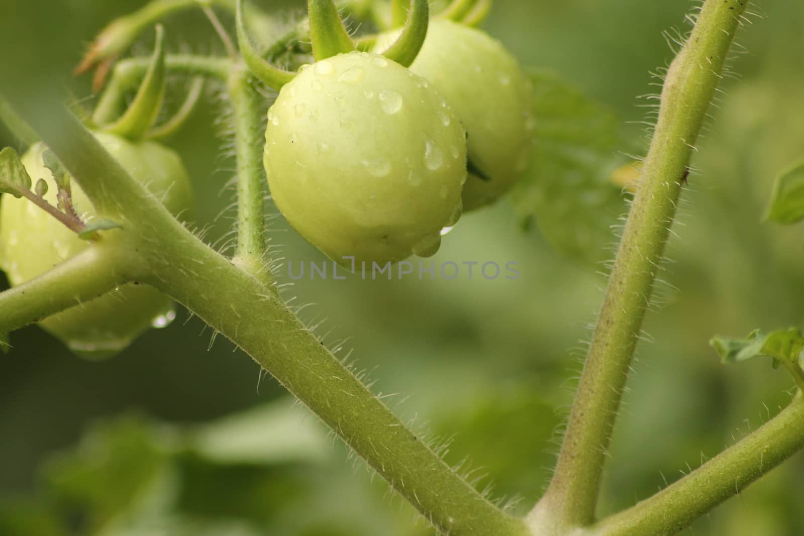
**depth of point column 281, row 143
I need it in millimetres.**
I'd estimate 166 mm.

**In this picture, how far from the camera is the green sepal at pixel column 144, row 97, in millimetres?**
188 mm from the camera.

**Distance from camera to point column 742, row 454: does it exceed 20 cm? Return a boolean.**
false

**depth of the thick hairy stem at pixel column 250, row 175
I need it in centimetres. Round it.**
18 cm from the camera.

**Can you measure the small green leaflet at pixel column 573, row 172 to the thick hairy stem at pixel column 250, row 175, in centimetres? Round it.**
Approximately 7 cm.

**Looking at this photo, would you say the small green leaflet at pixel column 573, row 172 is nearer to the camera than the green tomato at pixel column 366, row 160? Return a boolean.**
false

